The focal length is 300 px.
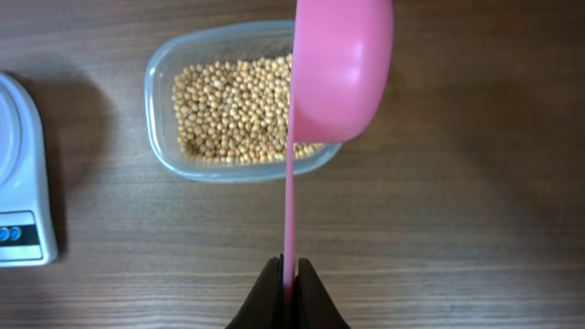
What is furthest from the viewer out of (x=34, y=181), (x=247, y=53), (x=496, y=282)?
(x=34, y=181)

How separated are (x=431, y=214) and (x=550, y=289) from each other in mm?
127

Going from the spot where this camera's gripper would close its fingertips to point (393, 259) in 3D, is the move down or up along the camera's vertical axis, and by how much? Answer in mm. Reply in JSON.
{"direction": "down", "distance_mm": 59}

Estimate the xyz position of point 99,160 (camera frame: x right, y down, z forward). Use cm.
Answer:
(-20.9, -0.4, 32.3)

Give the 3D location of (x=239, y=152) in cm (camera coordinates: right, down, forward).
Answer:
(-4.6, -1.1, 27.7)

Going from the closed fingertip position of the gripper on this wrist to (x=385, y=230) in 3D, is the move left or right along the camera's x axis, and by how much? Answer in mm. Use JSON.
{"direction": "right", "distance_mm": 94}

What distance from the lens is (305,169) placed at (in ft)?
0.756

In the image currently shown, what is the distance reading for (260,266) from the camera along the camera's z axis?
0.305m

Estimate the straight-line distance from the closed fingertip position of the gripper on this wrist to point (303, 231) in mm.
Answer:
208

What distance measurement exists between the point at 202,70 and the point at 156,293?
239 millimetres

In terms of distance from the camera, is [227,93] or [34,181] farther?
[34,181]

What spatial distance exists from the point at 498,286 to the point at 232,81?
317 millimetres

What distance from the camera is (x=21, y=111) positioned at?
30.5 cm

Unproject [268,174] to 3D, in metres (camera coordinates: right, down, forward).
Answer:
(-0.017, 0.008, 0.233)

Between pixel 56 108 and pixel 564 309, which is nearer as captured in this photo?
pixel 564 309

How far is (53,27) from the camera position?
1.075 ft

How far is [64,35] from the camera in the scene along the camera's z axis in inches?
12.84

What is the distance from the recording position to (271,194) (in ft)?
0.993

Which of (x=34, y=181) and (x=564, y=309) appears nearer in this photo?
(x=564, y=309)

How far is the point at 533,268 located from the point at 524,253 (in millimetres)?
16

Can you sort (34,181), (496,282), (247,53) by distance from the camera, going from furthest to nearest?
1. (34,181)
2. (496,282)
3. (247,53)

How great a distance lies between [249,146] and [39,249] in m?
0.257

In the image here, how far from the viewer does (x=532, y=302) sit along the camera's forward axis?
0.907 ft

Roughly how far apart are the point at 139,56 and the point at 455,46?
0.323 m

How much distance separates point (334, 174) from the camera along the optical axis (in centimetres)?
29.6

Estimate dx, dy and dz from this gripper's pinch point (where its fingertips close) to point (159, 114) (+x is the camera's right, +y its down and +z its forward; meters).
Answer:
(-0.108, -0.076, 0.150)

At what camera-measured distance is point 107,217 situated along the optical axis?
1.061 feet
